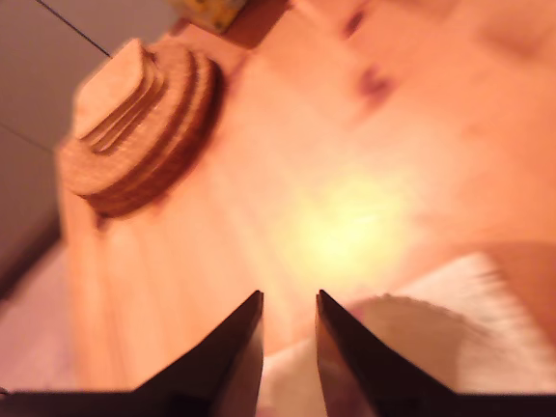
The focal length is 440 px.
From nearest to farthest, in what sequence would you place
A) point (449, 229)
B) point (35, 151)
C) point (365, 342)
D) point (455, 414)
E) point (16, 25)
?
point (455, 414) < point (365, 342) < point (449, 229) < point (16, 25) < point (35, 151)

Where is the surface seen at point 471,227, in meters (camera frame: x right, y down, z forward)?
(0.097, 0.009, 0.219)

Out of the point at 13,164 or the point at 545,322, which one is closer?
the point at 545,322

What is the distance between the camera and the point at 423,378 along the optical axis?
0.270 feet

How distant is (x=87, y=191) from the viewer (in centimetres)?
40.3

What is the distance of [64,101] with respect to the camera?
1.69m

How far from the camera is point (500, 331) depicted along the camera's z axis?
19.2 cm

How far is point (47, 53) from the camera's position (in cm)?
157.0

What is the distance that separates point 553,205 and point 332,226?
0.380 feet

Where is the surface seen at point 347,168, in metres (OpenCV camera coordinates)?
(0.045, -0.026, 0.283)

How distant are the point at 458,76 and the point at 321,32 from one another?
140 mm

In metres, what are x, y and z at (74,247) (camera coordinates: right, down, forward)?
(-0.203, 0.039, 0.443)

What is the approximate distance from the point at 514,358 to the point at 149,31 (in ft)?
5.77

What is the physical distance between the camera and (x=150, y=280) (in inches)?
13.77

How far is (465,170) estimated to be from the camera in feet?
0.77

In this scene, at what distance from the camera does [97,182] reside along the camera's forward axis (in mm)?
397

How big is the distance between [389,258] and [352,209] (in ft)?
0.14

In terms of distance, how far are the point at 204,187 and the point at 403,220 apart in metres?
0.18

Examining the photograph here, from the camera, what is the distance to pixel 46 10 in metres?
1.49

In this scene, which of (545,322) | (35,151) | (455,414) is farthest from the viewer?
(35,151)

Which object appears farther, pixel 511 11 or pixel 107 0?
pixel 107 0

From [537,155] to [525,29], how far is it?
8.5 cm

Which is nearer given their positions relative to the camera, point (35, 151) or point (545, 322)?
point (545, 322)
